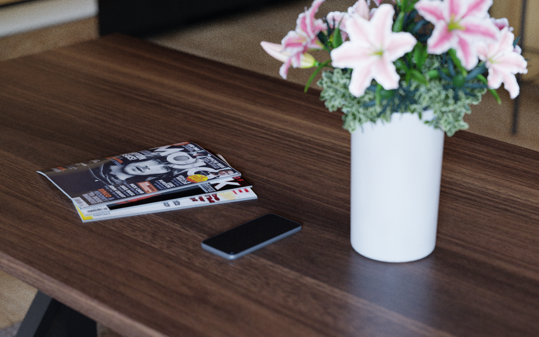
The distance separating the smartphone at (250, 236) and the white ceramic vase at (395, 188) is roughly 0.2 m.
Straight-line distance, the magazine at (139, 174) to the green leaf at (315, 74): 0.4 m.
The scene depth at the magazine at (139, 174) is 1.5 m.
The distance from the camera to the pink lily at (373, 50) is 1.1 m.
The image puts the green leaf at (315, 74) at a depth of 1.1 m.
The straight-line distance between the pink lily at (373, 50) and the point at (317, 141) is 0.5 m.
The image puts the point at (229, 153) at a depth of 1.6 m.
